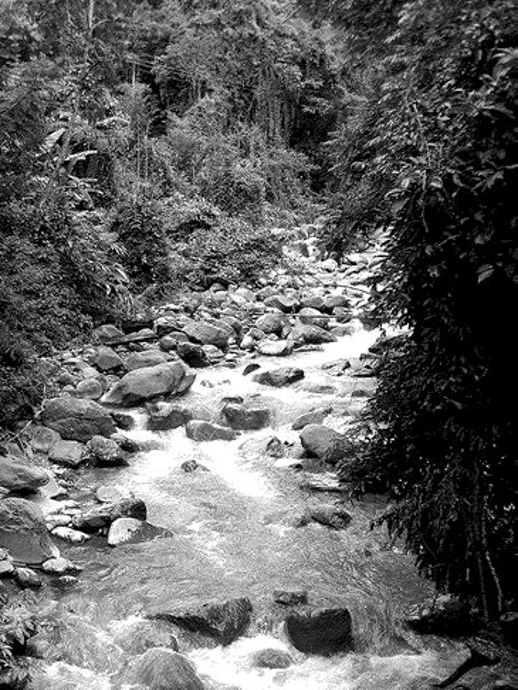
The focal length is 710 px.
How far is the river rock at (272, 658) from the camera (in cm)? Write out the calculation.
Edges: (252, 661), (294, 661)
Actual span ≈ 35.9 cm
Apparent span = 294 - 252 = 42 px
Distance from the camera = focal length · actual span / apparent span = 710 · 35.9 / 42 = 606.9 cm
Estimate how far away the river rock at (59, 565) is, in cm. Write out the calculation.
Edges: (41, 570), (75, 565)
Actual span ≈ 35.4 cm
Apparent span = √((75 - 41)² + (570 - 565)²) = 34 px
Distance from the camera = focal length · actual span / apparent span = 710 · 35.4 / 34 = 739.2 cm
